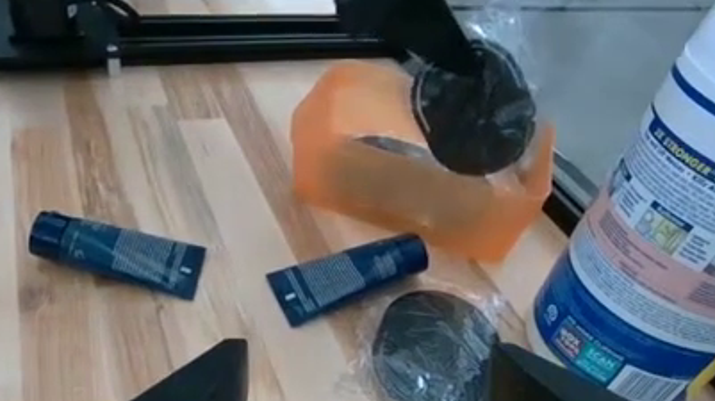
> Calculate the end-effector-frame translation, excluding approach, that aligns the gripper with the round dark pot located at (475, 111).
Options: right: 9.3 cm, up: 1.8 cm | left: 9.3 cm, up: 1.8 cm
right: 9.3 cm, up: 1.8 cm
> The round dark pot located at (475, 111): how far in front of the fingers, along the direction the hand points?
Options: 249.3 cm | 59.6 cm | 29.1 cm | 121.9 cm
29.1 cm
